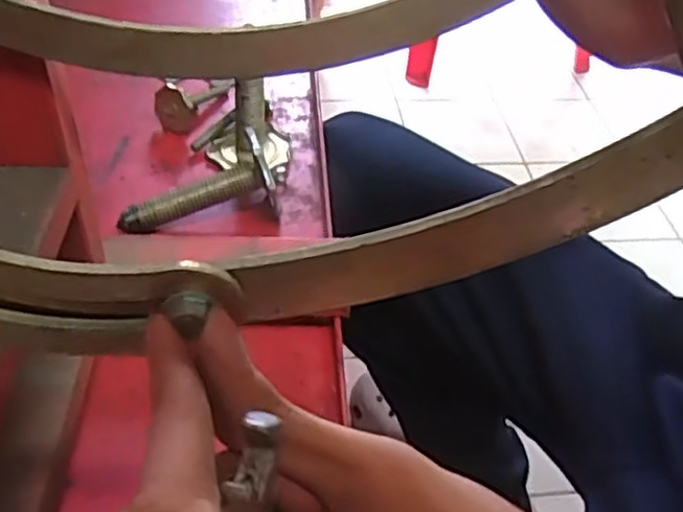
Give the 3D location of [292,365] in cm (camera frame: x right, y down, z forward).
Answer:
(-2.5, 5.3, 36.5)

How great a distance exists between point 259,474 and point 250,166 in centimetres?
30.3

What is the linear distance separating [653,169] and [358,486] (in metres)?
0.097

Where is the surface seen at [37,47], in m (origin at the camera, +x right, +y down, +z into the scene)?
(-0.110, -0.076, 0.254)

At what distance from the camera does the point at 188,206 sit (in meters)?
0.429

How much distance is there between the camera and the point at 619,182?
0.161 meters

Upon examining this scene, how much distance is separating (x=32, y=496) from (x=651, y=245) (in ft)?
3.713

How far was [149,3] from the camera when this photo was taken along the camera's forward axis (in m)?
0.642

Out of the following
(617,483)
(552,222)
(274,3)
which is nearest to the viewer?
(552,222)

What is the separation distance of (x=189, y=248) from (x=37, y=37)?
0.152 m

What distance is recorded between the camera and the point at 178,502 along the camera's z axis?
0.139m

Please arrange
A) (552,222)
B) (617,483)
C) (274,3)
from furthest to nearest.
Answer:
1. (274,3)
2. (617,483)
3. (552,222)

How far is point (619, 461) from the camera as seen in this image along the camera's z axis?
1.406 ft

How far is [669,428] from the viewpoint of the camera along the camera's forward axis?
0.440 meters

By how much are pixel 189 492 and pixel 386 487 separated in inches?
1.91

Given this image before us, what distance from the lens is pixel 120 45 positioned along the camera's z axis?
0.255m

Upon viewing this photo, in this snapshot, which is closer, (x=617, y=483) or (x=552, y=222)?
(x=552, y=222)

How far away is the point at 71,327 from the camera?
0.175m

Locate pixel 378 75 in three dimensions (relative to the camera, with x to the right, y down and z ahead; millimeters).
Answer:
(73, -374, 1453)

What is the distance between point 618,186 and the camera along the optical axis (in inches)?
6.36

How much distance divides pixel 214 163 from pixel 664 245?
3.160 ft

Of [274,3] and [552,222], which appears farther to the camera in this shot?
[274,3]
